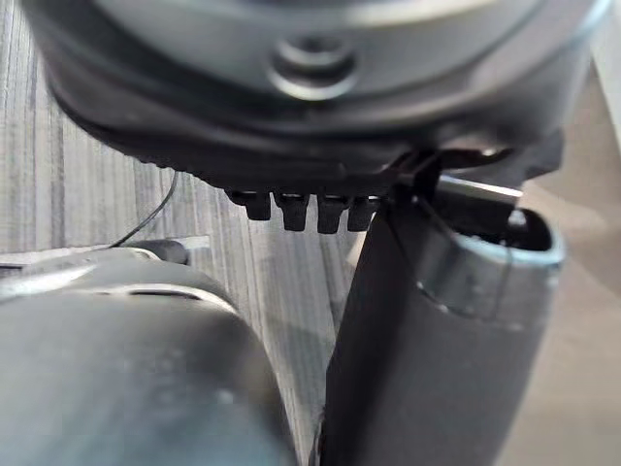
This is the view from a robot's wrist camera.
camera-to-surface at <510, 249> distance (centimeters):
4.9
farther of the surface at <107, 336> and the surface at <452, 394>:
surface at <107, 336>
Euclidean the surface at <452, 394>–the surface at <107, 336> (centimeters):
13.1
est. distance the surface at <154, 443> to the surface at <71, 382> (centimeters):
3.7
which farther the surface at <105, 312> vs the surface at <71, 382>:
surface at <105, 312>
